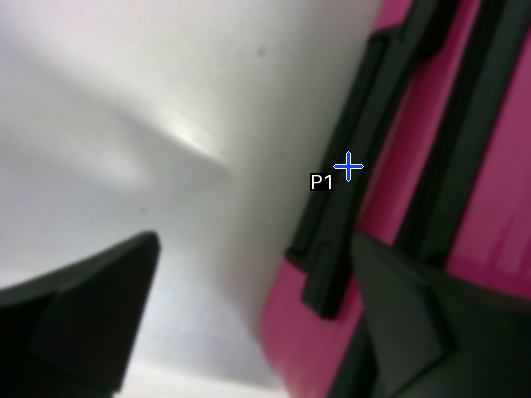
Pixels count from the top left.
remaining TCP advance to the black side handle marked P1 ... 7 centimetres
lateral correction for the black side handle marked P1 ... right
